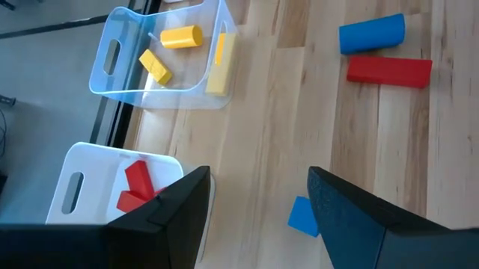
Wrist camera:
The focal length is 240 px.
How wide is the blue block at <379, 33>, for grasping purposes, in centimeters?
I'd say 2.9 cm.
